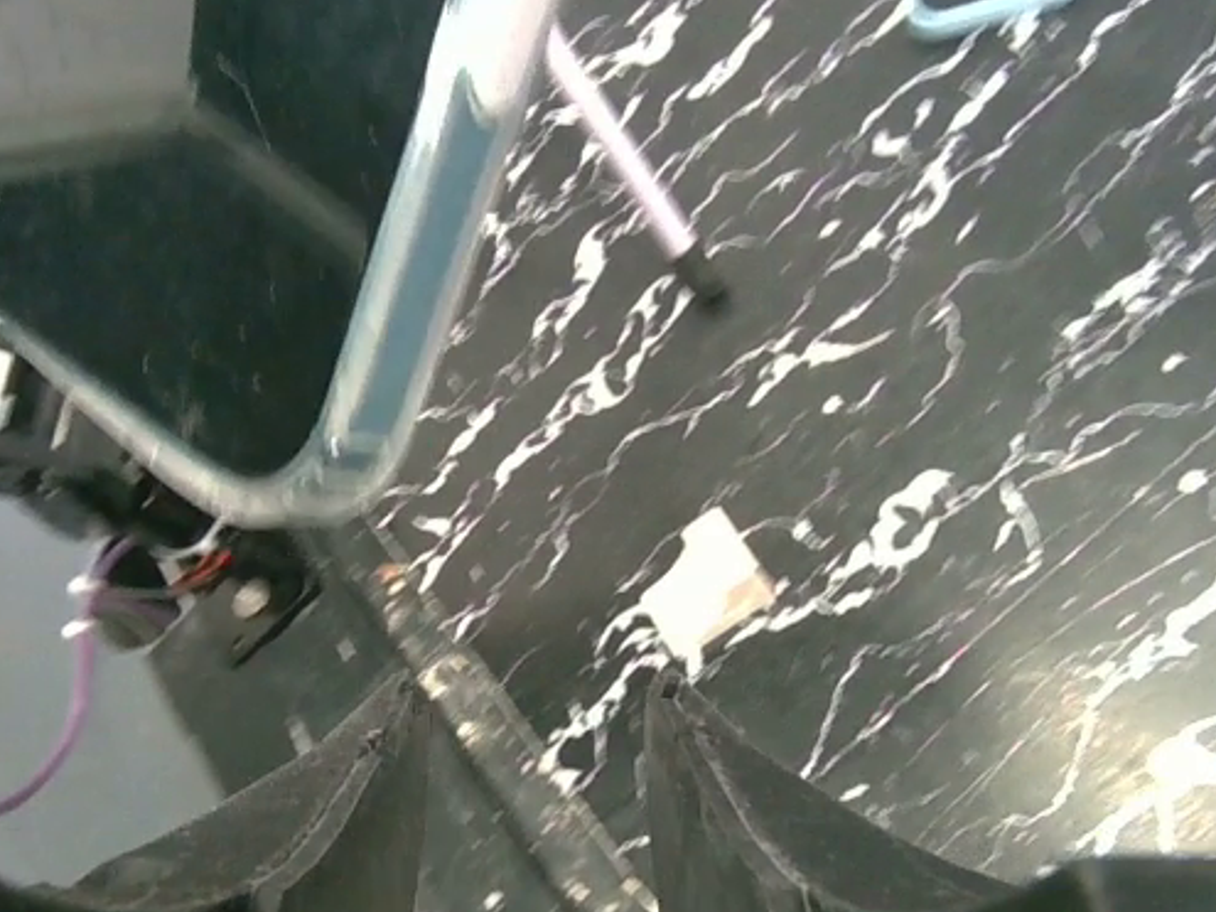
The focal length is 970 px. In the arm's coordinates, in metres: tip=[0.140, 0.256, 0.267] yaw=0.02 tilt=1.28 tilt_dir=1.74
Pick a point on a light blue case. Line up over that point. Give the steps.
Light blue case: at (956, 20)
Where the gripper would land: (537, 693)
Gap right in the image ≈ 0.095 m
Gap up in the image ≈ 0.359 m
Image right, in the arm's axes = (cos(yaw), sin(yaw)) = (cos(0.02), sin(0.02)) = (1.000, 0.020)
Image up, in the arm's axes = (-sin(yaw), cos(yaw)) = (-0.020, 1.000)
Move = gap right × image right + gap up × image up = 0.095 × (1.000, 0.020) + 0.359 × (-0.020, 1.000) = (0.088, 0.361) m
Goal = tip + move = (0.140, 0.256) + (0.088, 0.361) = (0.228, 0.617) m
Length of the move = √(0.088² + 0.361²) = 0.372 m
Lined up before moving (within 0.02 m)? 0.372 ≥ 0.02, so no
